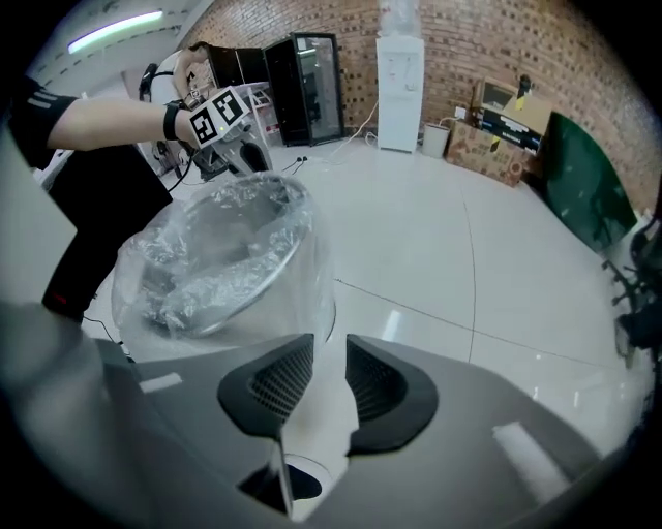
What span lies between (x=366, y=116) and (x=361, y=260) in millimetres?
1630

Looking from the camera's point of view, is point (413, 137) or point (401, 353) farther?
point (413, 137)

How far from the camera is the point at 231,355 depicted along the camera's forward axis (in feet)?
0.217

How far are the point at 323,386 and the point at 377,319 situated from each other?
0.654 feet

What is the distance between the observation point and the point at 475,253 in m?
0.432

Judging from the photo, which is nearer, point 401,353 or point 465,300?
point 401,353

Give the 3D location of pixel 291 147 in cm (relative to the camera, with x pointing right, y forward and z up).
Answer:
(-43.1, 141.5, 118.4)

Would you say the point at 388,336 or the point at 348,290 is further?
the point at 348,290

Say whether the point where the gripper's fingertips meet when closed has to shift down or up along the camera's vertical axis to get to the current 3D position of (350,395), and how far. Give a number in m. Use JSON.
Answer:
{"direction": "down", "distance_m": 0.237}

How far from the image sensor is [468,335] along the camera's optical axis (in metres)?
0.297

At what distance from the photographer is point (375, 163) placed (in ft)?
2.965

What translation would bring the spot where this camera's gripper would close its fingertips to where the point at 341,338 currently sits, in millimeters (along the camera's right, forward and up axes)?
(30, 239, -135)

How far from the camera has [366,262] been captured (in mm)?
463

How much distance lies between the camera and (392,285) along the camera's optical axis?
0.410 meters

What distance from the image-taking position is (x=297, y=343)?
3.65 inches

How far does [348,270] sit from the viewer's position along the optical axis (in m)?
0.456

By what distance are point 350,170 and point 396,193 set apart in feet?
1.153

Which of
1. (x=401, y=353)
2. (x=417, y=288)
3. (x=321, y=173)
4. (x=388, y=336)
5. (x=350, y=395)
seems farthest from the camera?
(x=321, y=173)

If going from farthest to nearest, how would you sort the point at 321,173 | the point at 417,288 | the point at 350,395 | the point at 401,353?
the point at 321,173, the point at 417,288, the point at 350,395, the point at 401,353

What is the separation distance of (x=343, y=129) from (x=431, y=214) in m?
1.407

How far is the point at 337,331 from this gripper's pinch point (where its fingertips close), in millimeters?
279

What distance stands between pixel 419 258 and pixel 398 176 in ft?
1.895

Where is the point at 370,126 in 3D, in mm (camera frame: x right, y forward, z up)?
(386, 1249, 1318)

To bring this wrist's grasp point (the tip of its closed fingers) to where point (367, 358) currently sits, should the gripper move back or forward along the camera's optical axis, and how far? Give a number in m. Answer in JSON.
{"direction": "back", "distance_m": 0.028}

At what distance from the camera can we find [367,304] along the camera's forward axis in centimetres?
38.9

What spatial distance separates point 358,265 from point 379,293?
0.353ft

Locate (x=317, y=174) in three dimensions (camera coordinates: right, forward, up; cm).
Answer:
(-9.1, 88.0, 51.9)
